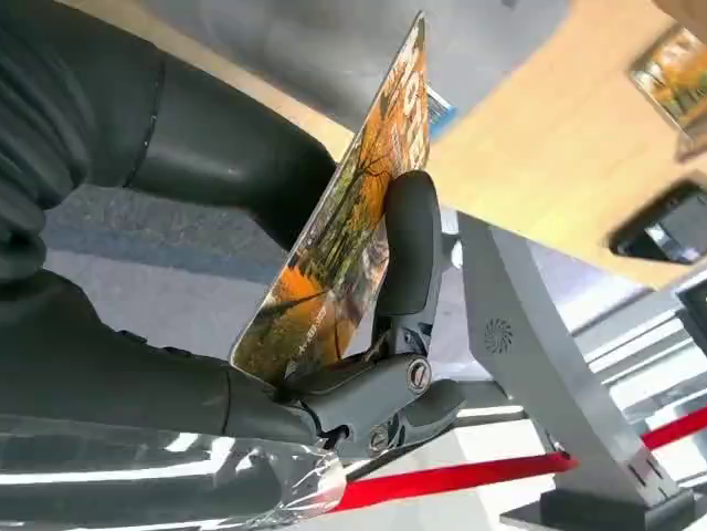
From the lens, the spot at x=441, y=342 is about 8.2 feet away.
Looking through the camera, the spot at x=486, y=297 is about 4.1 feet away.
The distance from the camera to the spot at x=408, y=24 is 0.5 feet.
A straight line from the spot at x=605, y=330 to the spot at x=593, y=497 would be 6.9 feet long.
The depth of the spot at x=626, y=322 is 9.1 feet.
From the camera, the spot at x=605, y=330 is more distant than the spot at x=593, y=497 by 6.0 feet.
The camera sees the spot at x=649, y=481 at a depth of 3.2 feet.
